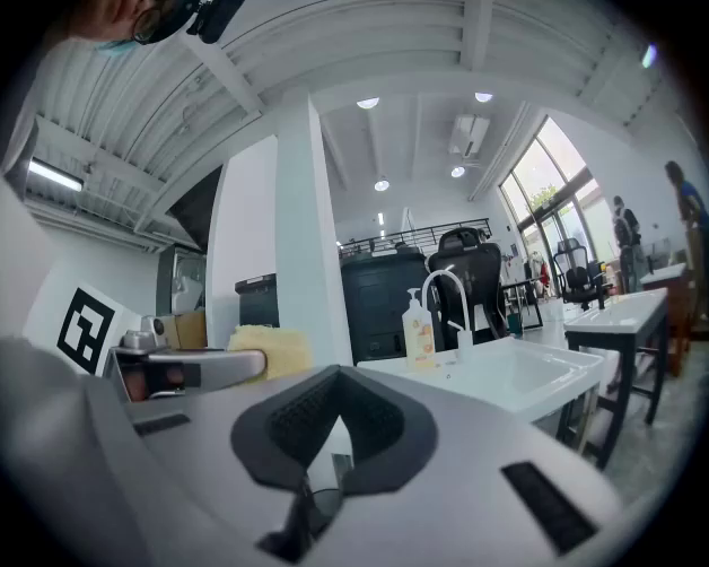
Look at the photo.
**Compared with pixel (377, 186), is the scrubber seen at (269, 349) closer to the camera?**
Yes

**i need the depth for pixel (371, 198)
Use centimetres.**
578.1 centimetres

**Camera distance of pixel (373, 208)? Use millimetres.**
5903 millimetres

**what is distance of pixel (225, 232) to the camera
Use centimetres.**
111.5 centimetres

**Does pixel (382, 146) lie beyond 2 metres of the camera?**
Yes

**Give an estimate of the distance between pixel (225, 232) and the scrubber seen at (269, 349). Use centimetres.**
142.3 centimetres

